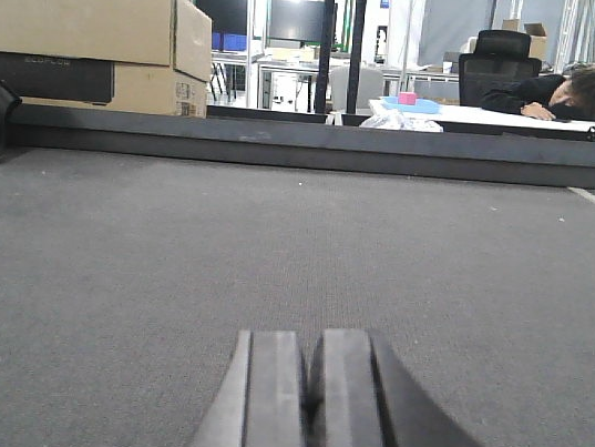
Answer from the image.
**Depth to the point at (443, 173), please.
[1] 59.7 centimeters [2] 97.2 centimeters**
[2]

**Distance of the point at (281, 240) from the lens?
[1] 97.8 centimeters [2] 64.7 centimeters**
[2]

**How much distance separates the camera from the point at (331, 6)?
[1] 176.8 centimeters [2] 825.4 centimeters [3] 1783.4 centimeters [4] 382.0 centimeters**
[1]

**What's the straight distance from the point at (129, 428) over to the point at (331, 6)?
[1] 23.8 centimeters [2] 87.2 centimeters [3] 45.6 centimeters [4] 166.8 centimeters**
[4]

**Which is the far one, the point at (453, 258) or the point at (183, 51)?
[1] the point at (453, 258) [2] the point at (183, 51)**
[2]

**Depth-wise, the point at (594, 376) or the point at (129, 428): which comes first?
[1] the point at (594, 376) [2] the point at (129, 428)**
[2]

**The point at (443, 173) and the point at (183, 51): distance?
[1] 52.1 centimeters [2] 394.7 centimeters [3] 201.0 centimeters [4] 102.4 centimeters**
[1]

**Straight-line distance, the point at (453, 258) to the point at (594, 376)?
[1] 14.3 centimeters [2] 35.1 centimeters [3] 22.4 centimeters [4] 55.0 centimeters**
[3]

